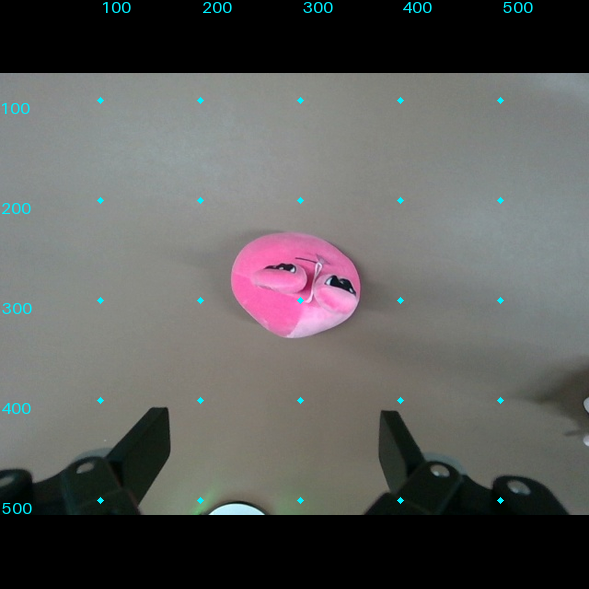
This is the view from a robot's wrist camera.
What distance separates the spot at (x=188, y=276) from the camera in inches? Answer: 23.1in.
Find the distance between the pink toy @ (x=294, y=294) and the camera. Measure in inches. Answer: 17.2in.
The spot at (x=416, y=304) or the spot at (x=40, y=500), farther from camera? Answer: The spot at (x=416, y=304).
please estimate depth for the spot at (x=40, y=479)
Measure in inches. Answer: 27.1in.
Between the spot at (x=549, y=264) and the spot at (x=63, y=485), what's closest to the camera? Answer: The spot at (x=63, y=485).
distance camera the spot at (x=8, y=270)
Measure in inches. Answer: 23.5in.
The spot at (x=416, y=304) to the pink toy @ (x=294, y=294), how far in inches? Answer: 9.7in.
